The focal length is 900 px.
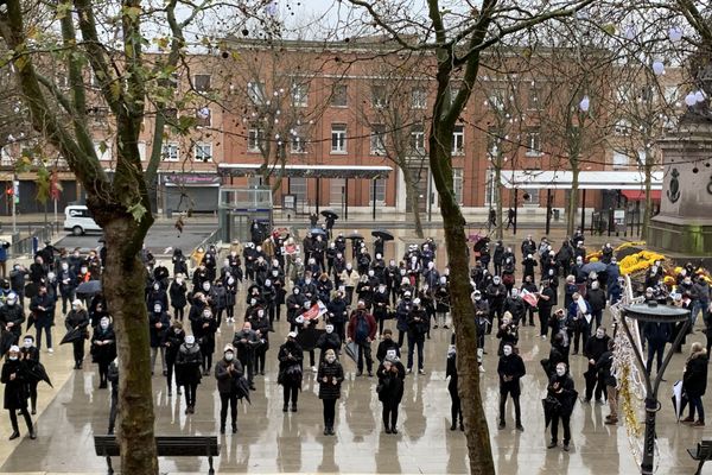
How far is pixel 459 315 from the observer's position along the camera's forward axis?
979 centimetres

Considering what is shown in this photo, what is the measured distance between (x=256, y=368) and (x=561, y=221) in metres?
42.2

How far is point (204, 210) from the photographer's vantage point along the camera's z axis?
58844 mm

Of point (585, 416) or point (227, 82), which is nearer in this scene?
point (227, 82)

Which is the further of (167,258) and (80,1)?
(167,258)

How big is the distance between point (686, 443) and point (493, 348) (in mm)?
6852

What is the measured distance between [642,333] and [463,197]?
136 feet

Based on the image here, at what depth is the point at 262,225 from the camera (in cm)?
3856

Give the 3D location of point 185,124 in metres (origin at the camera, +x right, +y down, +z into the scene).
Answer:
(-1.56, -1.04, 8.27)

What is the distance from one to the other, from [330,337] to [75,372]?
5.55 metres

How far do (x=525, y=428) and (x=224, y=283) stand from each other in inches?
404

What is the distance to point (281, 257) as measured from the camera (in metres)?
30.8

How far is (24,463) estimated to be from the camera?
43.7 ft

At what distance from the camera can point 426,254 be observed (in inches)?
1139

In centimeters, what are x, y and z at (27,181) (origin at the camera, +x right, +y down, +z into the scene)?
(-2086, -358, 5744)

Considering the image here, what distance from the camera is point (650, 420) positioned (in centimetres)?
1041

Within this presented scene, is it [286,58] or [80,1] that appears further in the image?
[286,58]

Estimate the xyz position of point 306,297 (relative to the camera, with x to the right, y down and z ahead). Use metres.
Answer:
(-1.15, 1.39, 21.03)

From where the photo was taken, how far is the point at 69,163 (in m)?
9.40

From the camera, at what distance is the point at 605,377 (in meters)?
15.8

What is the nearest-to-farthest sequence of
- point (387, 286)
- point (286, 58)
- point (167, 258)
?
point (387, 286) → point (167, 258) → point (286, 58)

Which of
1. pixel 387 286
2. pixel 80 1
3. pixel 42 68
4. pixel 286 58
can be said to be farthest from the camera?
pixel 286 58

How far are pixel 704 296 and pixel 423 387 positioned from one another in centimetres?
916
